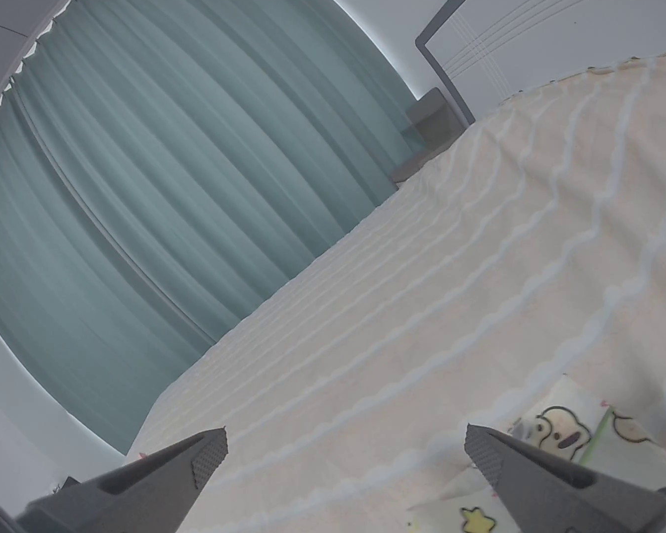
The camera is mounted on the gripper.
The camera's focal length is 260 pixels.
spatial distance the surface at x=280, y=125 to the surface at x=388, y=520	138.2 centimetres.
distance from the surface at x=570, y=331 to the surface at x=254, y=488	34.6 centimetres.
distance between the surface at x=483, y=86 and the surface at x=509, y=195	72.3 centimetres.
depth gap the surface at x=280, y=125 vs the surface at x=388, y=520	105.0 centimetres.
